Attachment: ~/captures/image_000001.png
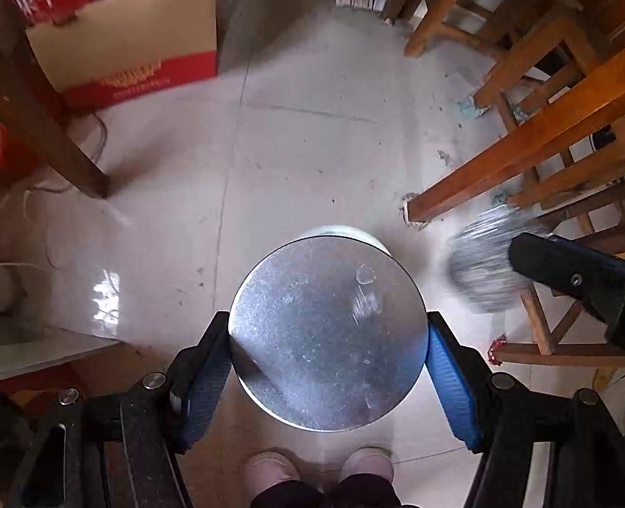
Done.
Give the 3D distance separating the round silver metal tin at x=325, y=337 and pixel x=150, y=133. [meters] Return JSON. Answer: {"estimate_m": 0.657}
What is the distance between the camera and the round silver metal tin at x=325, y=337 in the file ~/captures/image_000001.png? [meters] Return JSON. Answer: {"estimate_m": 0.105}
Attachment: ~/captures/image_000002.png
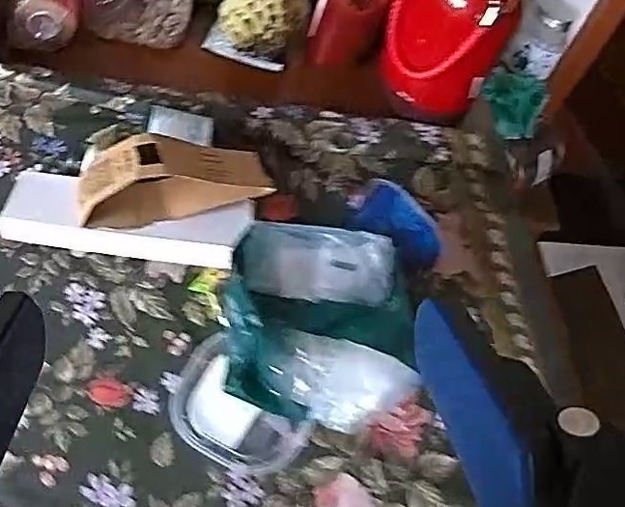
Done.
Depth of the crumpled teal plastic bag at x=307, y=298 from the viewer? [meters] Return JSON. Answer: {"estimate_m": 0.330}
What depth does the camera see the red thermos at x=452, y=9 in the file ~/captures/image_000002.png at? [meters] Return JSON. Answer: {"estimate_m": 0.430}
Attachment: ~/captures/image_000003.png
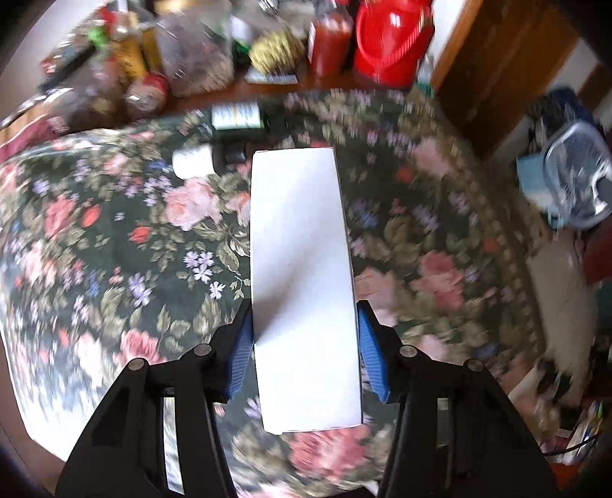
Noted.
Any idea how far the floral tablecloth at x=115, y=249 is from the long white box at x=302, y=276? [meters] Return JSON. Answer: {"estimate_m": 0.182}
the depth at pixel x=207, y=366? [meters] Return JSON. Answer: {"estimate_m": 0.069}
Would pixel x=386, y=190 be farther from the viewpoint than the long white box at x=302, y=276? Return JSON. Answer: {"estimate": true}
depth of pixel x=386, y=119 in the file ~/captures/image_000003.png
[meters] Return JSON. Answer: {"estimate_m": 0.251}
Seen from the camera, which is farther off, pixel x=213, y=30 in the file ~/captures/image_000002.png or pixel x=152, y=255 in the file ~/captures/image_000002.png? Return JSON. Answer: {"estimate": "pixel x=213, y=30 in the file ~/captures/image_000002.png"}
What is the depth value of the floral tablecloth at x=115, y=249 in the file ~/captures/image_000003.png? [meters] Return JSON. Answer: {"estimate_m": 0.164}
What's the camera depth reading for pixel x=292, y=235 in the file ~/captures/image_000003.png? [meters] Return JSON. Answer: {"estimate_m": 0.117}
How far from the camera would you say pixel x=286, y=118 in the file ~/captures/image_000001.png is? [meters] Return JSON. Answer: {"estimate_m": 0.649}
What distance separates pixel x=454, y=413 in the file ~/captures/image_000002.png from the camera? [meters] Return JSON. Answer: {"estimate_m": 0.096}
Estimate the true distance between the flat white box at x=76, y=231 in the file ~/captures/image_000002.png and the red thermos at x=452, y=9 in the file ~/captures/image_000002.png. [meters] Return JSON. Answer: {"estimate_m": 0.324}
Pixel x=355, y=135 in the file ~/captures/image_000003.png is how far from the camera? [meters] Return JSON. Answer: {"estimate_m": 0.232}
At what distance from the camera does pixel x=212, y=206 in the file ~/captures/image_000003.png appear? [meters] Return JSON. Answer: {"estimate_m": 0.186}
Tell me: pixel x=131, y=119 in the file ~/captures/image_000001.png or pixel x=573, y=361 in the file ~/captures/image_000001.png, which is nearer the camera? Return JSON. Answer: {"estimate": "pixel x=573, y=361 in the file ~/captures/image_000001.png"}
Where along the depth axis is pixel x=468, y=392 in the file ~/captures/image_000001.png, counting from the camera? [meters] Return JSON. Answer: {"estimate_m": 0.070}
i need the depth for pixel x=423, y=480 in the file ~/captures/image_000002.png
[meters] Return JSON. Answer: {"estimate_m": 0.349}
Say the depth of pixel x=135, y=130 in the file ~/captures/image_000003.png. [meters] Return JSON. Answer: {"estimate_m": 0.168}
